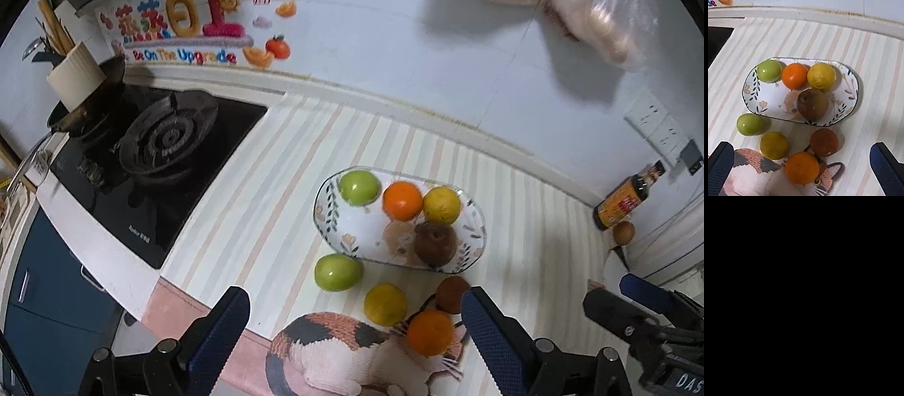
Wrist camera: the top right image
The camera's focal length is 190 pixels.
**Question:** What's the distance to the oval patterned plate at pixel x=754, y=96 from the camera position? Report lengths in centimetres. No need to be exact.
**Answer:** approximately 46 cm

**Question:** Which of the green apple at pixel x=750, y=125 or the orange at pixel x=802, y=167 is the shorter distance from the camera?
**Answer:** the orange

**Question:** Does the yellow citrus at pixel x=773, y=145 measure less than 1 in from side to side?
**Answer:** no

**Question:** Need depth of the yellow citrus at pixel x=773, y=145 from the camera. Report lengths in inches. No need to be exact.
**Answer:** approximately 14 in

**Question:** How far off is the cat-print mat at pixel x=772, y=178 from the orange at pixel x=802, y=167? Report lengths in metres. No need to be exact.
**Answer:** approximately 0.09 m

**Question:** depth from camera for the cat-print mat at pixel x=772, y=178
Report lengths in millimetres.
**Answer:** approximately 371 mm

